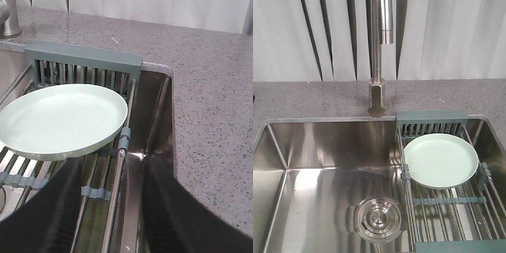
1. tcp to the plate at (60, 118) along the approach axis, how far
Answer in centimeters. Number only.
29.7
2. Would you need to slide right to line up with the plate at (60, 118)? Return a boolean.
false
